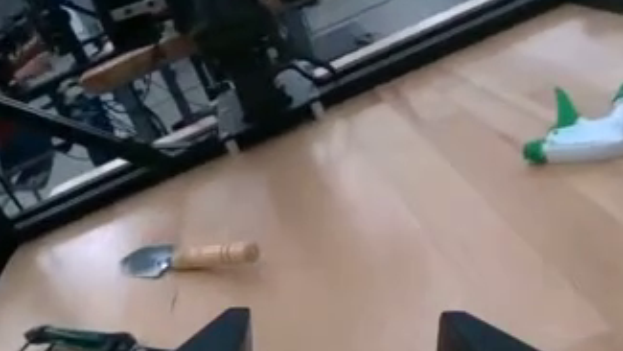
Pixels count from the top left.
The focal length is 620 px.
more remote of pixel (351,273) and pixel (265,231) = Pixel (265,231).
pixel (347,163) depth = 56.3 centimetres.
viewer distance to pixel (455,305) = 33.7 centimetres.
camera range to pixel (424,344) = 32.0 centimetres.
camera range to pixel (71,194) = 75.9 centimetres.
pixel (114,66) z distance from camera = 180.2 centimetres.
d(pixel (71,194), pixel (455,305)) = 56.5 centimetres.
